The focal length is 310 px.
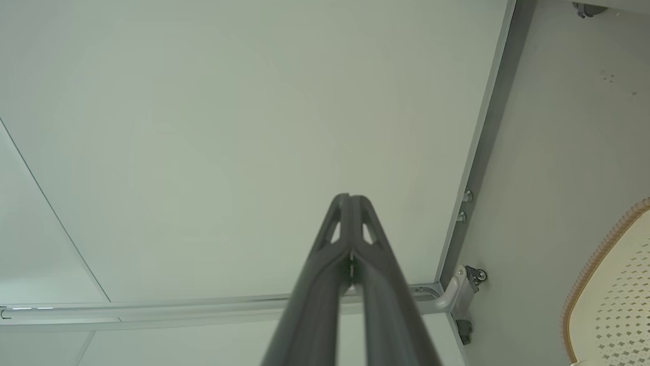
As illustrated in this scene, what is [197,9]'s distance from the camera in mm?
633

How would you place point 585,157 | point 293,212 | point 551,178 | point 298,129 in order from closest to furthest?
1. point 585,157
2. point 551,178
3. point 298,129
4. point 293,212

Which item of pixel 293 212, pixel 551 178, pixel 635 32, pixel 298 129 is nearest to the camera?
pixel 635 32

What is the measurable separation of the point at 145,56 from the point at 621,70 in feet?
2.964

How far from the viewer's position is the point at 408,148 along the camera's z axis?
2.704 ft

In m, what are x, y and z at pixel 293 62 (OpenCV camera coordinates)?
(-0.070, -0.272, 0.696)

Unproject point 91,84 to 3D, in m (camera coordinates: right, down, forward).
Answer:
(-0.522, -0.221, 0.701)

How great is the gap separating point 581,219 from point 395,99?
1.509ft

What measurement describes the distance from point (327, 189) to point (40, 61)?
71.8 centimetres

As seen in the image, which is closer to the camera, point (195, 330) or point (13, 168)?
point (13, 168)

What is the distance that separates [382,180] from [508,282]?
0.434 meters

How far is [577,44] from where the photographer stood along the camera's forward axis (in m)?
0.547

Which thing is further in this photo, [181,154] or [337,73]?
[181,154]

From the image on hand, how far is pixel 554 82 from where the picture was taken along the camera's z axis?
24.00 inches

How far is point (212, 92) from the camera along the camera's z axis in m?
0.725

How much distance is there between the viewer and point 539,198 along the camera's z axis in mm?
673

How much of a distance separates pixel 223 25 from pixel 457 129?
0.609 m

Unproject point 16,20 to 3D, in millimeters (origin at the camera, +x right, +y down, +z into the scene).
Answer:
(-634, -334, 624)

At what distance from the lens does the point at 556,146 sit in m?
0.614

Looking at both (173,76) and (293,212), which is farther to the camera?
(293,212)

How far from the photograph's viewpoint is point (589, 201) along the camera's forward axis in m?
0.539

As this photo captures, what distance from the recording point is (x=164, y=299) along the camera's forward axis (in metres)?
1.105

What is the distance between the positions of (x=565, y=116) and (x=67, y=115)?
3.596ft
